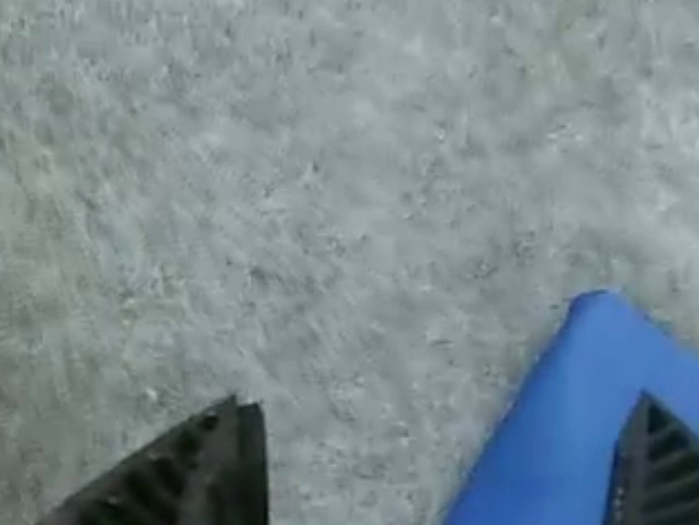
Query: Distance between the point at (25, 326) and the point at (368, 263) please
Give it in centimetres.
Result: Approximately 7.8 cm.
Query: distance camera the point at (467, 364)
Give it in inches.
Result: Approximately 9.5 in.
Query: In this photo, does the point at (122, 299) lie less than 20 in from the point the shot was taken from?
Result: Yes.
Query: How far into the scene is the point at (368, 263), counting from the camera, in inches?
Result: Approximately 9.2 in.
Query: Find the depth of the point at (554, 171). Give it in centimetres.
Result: Approximately 24.9 cm.
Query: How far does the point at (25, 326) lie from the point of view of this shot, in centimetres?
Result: Approximately 22.0 cm.
